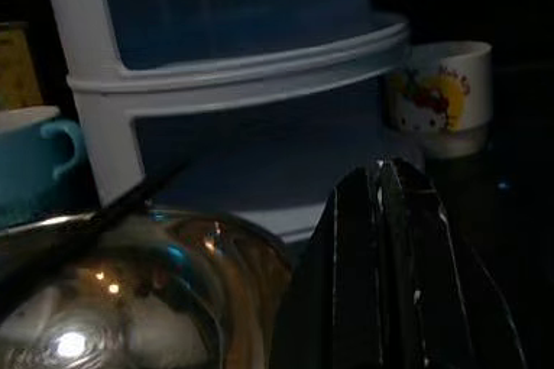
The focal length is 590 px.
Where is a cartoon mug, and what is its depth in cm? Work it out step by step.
Location: (440, 96)
Endpoints: (388, 99), (491, 99)
Apparent span = 491 - 388 = 103 px
True span ~ 8.1 cm
Distance from the camera = focal length * true span / apparent span = 590 * 8.1 / 103 = 46.4 cm
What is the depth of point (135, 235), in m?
0.215
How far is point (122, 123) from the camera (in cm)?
33.1
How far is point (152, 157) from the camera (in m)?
0.345
